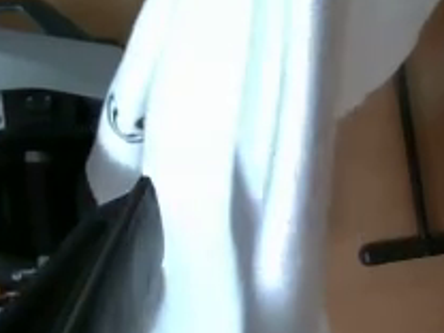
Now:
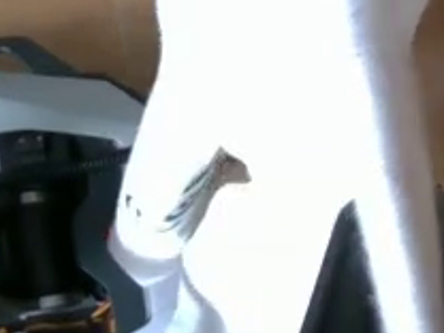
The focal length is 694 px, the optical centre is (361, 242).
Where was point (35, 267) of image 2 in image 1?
[33, 227]
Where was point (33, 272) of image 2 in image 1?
[31, 231]
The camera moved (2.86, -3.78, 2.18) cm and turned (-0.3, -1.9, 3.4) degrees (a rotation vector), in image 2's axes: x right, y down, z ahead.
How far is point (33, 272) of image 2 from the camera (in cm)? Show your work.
In image 1: (31, 231)
Lens distortion: small
Without the rotation = (31, 231) rotated by (0.3, 1.9, -3.4) degrees = (59, 246)
Disparity in x = 59 - 33 = 26 px
Pixels from centre = 59 - 361 = -302 px
Depth = (focal length * move right - pixels from centre * move ahead) / disparity = (694 * 2.86 - (-302) * 2.18) / 26 = (1984.84 - (-658.36)) / 26 = 2643.2 / 26 = 101.7 cm
